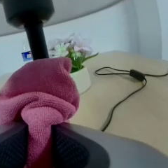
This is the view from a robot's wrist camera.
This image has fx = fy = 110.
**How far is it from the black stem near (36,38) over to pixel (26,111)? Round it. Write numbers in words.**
seven centimetres

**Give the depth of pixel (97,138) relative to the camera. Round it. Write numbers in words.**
eight centimetres

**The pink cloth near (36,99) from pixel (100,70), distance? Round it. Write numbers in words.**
forty-eight centimetres

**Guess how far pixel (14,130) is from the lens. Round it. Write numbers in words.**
seven centimetres

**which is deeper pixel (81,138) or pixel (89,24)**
pixel (89,24)

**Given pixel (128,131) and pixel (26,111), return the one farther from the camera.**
pixel (128,131)

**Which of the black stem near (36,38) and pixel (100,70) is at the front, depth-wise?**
the black stem near (36,38)

